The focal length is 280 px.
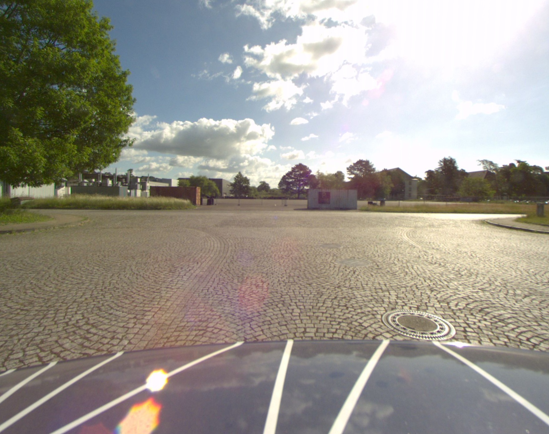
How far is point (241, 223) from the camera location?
1629 centimetres

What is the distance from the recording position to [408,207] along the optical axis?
111 feet

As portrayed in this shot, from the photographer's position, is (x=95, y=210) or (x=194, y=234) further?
(x=95, y=210)

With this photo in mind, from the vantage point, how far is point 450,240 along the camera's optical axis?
33.7 ft

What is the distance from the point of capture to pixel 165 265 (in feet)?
22.7

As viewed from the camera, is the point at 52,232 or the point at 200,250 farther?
the point at 52,232

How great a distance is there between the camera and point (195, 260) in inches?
295

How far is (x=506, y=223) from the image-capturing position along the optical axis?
53.5 ft

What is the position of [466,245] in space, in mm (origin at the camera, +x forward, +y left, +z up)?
(9123, -6398, -919)

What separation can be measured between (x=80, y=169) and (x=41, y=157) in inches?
192

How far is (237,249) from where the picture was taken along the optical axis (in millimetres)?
8906

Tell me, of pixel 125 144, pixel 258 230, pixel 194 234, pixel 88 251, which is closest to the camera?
pixel 88 251

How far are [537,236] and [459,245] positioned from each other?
15.9 ft

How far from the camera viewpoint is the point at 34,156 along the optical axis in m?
11.8

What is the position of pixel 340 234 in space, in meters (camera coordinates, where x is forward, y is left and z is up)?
(11.76, -2.80, -0.71)

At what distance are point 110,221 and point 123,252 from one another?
34.5 feet

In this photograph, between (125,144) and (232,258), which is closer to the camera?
(232,258)

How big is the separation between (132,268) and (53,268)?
5.08 feet

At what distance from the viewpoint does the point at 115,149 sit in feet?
56.5

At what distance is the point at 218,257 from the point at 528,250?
900 centimetres

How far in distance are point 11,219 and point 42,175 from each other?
2.99 m

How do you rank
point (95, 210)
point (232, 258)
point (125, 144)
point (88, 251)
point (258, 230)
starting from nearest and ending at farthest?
point (232, 258)
point (88, 251)
point (258, 230)
point (125, 144)
point (95, 210)

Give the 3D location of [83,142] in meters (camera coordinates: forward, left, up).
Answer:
(15.77, 10.27, 4.07)
